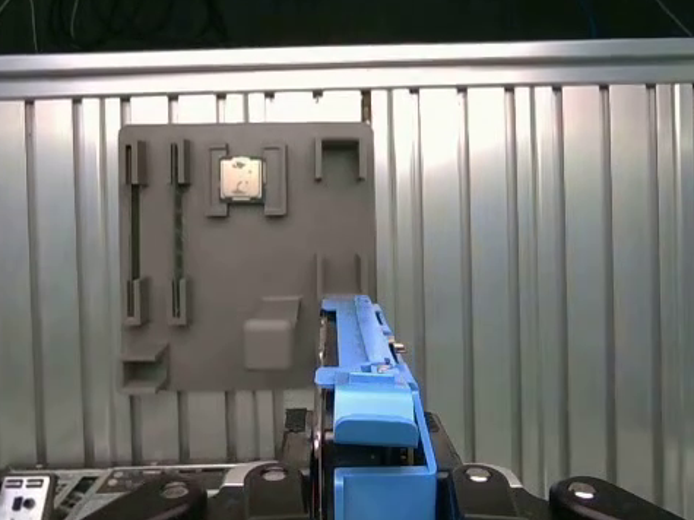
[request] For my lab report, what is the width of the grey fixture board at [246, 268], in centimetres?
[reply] Just about 20.3 cm.
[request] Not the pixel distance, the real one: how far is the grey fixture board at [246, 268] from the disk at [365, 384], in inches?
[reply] About 13.6 in.
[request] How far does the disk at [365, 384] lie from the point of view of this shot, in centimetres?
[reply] 13.4 cm.
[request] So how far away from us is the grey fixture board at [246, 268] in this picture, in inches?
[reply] About 18.5 in.
